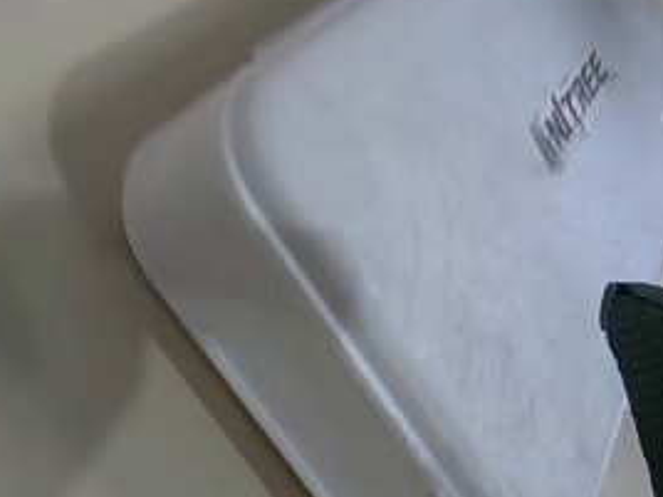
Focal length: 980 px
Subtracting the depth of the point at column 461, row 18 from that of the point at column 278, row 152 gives -5.4 centimetres.
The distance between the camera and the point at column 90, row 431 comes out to 13.2 centimetres.
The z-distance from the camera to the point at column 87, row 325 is 13.9 centimetres.
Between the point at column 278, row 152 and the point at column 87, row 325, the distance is 3.9 centimetres.
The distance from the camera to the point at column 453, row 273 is 14.6 centimetres.
